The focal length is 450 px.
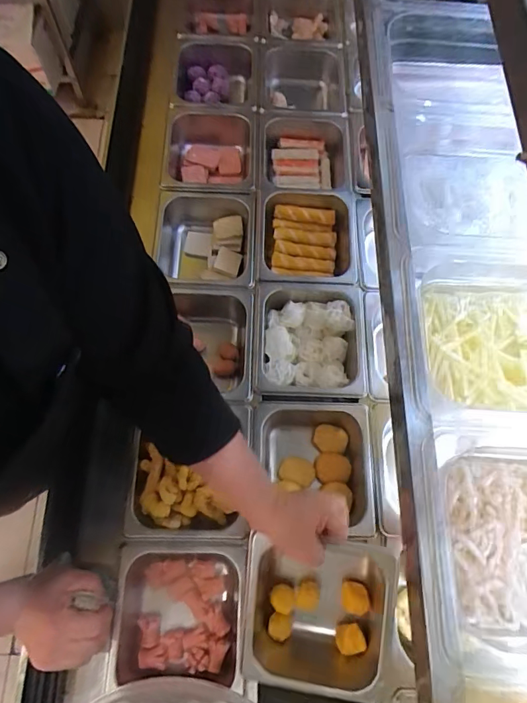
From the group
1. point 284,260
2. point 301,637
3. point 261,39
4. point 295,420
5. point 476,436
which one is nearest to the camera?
point 476,436

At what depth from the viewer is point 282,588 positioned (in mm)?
545

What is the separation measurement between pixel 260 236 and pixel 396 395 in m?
0.43

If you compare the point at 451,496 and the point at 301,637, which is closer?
the point at 451,496

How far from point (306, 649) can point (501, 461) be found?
1.063ft

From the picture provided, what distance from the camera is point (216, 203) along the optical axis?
0.76m

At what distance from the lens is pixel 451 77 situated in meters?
0.61

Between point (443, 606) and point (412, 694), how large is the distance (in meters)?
0.27

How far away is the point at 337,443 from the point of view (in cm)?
64.9

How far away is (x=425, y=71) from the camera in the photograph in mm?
617

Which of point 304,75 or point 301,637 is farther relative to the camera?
point 304,75

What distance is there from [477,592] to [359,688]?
23.2 cm

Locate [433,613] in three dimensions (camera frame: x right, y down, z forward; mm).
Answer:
(126, 195, 336)

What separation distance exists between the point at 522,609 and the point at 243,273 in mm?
523

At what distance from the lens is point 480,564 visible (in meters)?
0.37

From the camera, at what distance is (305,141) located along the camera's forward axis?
2.733 ft

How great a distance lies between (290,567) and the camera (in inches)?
22.19

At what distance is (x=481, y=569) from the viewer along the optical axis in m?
0.37

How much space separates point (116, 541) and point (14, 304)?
427mm

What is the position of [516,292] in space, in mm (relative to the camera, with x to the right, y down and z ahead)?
(262, -61, 468)

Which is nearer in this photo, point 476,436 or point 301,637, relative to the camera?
point 476,436

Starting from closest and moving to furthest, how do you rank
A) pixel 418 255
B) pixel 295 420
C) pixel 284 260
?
pixel 418 255 → pixel 295 420 → pixel 284 260

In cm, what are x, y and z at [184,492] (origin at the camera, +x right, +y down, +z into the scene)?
(-10.1, 18.0, 57.7)
